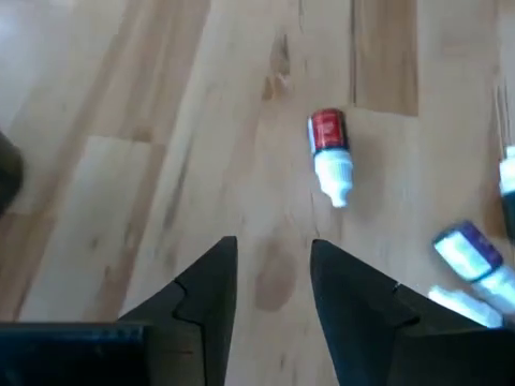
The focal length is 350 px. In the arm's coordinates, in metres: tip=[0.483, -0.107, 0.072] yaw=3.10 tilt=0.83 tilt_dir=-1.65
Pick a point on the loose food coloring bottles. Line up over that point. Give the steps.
Loose food coloring bottles: at (328, 135)
Spot straight below the gripper: (268, 292)
Offset right in the picture: about 0.030 m
Offset up in the picture: about 0.073 m
Picture right, in the arm's axes = (cos(yaw), sin(yaw)) = (cos(3.10), sin(3.10)) = (-0.999, 0.042)
Picture up, in the arm's axes = (-sin(yaw), cos(yaw)) = (-0.042, -0.999)
Move = offset right * picture right + offset up * picture up = 0.030 * (-0.999, 0.042) + 0.073 * (-0.042, -0.999) = (-0.033, -0.072) m
New position = tip + move = (0.483, -0.107) + (-0.033, -0.072) = (0.450, -0.179) m
Length of the move = sqrt((-0.033)^2 + (-0.072)^2) = 0.079 m
Already lined up (within 0.02 m)? 0.079 >= 0.02, so no
